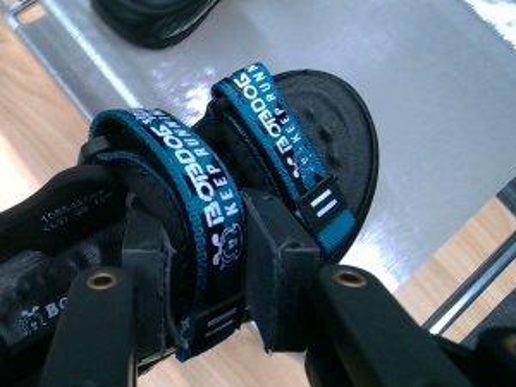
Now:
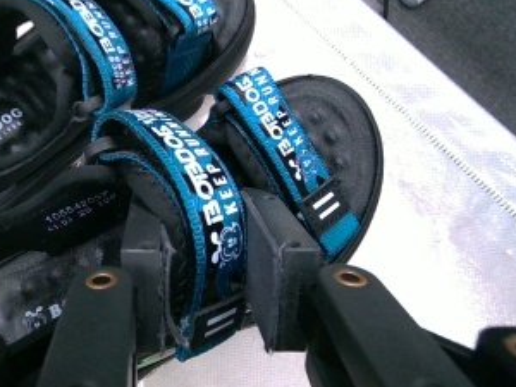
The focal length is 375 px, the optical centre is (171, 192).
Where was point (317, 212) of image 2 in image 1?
moved
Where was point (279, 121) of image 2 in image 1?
moved
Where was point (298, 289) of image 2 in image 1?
on the gripper
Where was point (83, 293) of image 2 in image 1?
on the gripper
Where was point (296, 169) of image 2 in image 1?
moved
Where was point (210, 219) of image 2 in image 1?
moved
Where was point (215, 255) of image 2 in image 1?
moved
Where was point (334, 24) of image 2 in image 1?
out of view
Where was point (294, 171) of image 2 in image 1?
moved
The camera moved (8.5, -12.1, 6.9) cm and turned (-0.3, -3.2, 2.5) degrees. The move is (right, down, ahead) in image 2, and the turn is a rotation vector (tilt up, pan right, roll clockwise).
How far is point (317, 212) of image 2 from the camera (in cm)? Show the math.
Same point in image 1: it moved, so can't triangulate
Estimated depth ≈ 8.9 cm
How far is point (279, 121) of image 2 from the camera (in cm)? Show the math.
Same point in image 1: it moved, so can't triangulate
Estimated depth ≈ 9.1 cm
